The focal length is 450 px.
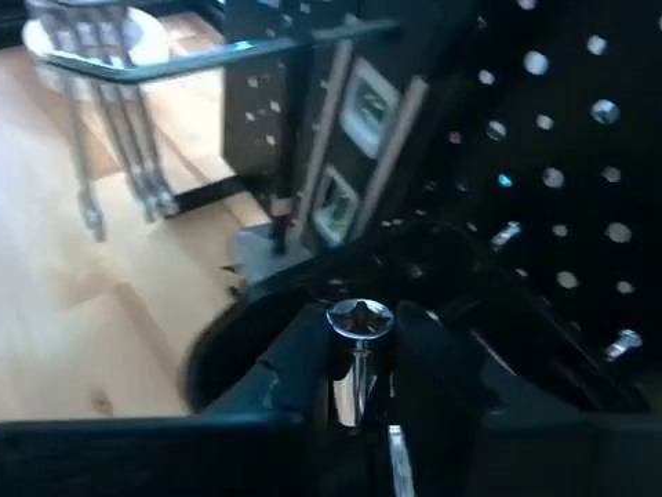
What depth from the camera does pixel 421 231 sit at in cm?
16.3

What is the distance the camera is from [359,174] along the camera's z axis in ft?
0.577

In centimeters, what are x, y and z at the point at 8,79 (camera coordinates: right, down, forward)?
(-28.4, -14.9, 39.1)

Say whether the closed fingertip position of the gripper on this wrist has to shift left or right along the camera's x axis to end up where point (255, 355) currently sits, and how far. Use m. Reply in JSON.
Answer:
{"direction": "left", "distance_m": 0.032}

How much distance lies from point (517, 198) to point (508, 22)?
5.6 cm

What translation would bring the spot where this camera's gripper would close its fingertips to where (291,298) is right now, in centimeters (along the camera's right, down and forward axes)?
(-2.2, -0.3, 2.4)

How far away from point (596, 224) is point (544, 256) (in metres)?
0.023

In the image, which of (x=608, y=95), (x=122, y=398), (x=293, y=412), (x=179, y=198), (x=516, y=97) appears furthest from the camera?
(x=179, y=198)

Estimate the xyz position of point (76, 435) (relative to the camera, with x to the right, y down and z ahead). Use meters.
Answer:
(-0.020, 0.014, 0.034)

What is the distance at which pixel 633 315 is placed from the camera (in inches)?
5.41

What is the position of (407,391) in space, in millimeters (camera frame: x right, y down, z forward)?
(16, 30, 94)

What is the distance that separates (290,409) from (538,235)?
0.122 m

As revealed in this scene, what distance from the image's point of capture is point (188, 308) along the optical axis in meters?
0.295

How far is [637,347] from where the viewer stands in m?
0.140

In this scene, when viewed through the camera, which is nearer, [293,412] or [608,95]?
[293,412]

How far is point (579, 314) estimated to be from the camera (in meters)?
0.152

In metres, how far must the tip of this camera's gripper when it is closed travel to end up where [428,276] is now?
0.064

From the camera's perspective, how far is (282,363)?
0.241 ft

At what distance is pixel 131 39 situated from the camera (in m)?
0.409

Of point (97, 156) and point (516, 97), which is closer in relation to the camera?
point (516, 97)

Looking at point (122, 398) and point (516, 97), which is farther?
point (122, 398)

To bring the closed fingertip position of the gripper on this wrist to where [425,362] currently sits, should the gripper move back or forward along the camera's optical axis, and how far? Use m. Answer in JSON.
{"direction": "back", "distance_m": 0.028}

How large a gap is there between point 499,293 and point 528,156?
0.162 feet

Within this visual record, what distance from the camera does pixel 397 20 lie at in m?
0.129

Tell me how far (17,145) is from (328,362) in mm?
369

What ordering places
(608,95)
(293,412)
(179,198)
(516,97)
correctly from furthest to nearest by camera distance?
(179,198), (516,97), (608,95), (293,412)

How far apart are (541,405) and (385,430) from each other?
4.2cm
